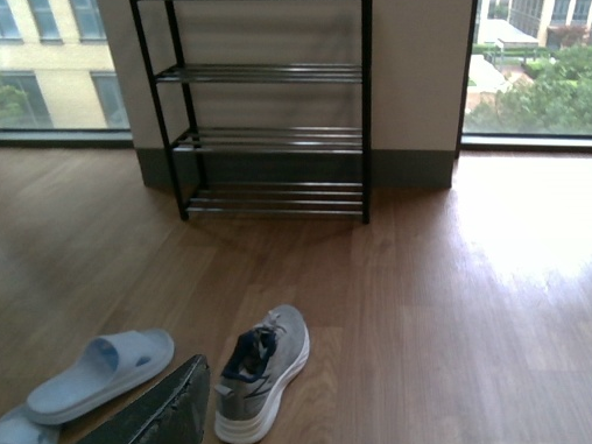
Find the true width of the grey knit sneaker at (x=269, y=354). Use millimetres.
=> about 85 millimetres
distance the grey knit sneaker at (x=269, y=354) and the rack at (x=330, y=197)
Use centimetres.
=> about 73.9 centimetres
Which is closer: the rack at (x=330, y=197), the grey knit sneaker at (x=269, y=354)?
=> the grey knit sneaker
